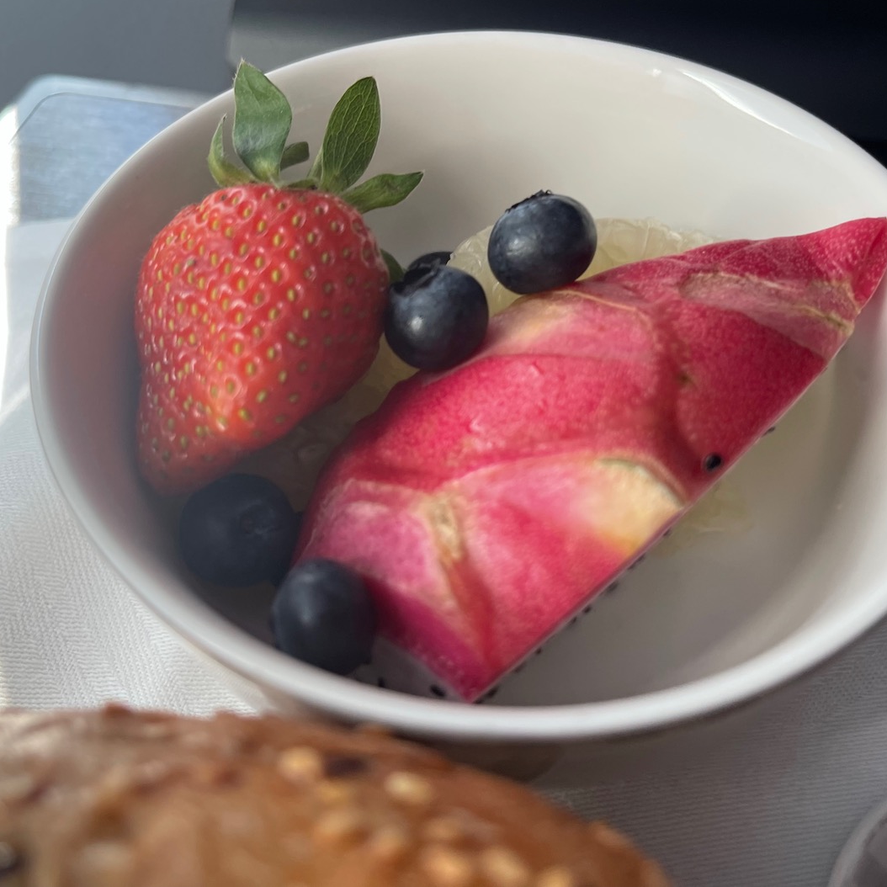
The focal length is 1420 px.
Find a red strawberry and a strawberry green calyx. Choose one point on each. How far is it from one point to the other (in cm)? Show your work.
Red strawberry: pixel (259, 291), depth ≈ 17.5 cm
Strawberry green calyx: pixel (282, 155), depth ≈ 19.1 cm
Gap across the image ≈ 2.0 cm
Depth gap = 19.1 - 17.5 = 1.6 cm
Total distance = sqrt(gap across the image^2 + depth gap^2) = sqrt(2.0^2 + 1.6^2) = 2.6 cm
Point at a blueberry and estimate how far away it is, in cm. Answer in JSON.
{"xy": [238, 531], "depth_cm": 17.6}
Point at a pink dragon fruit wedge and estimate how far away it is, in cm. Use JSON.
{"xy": [575, 440], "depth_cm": 16.8}
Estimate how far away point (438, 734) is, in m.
0.141
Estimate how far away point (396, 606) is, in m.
0.168
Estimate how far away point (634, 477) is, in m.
0.165
